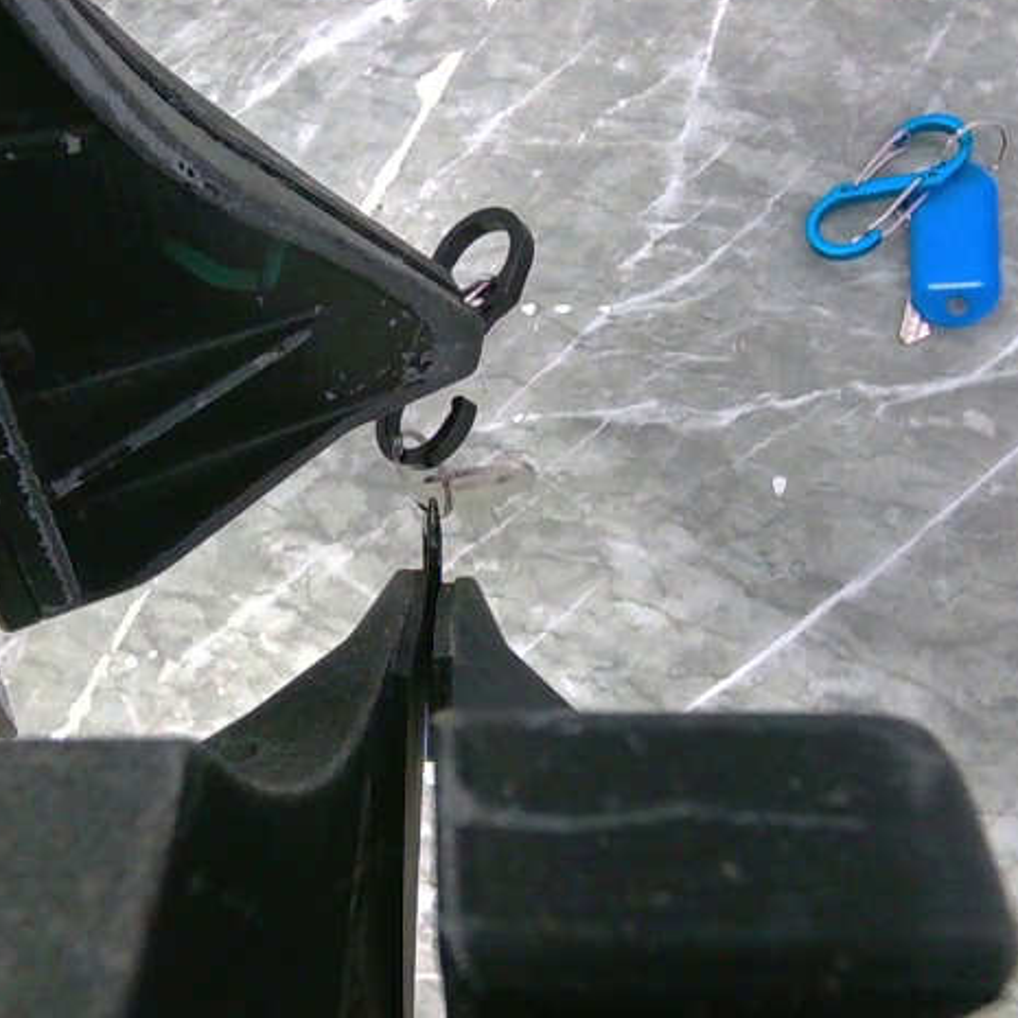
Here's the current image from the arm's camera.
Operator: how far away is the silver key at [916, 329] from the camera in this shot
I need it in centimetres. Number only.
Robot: 24.0
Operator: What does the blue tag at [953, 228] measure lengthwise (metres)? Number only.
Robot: 0.043
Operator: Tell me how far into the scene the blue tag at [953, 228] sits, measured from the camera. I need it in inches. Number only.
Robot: 9.3
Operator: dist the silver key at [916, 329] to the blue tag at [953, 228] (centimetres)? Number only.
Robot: 2.9
